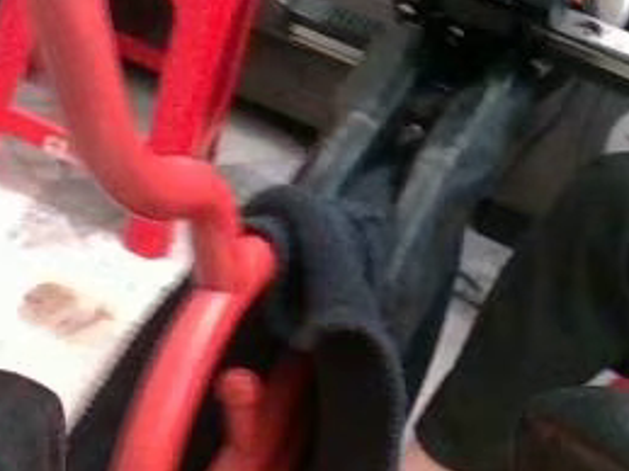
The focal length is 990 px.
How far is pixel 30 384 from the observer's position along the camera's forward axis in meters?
0.091

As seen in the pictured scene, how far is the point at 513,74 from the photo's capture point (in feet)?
0.952

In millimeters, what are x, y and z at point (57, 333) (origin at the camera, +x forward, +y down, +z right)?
(1231, 126, -329)

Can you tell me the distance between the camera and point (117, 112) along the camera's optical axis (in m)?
0.123

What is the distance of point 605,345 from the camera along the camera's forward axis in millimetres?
921

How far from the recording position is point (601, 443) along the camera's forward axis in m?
0.083

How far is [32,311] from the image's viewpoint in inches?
48.70

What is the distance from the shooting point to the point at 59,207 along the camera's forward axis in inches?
55.45

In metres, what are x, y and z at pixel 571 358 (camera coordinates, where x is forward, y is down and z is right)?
(0.927, 0.115, 0.238)

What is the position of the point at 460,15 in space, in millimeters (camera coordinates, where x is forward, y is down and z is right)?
(288, -60, 40)

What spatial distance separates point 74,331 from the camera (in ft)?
4.081

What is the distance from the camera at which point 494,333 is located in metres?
0.957
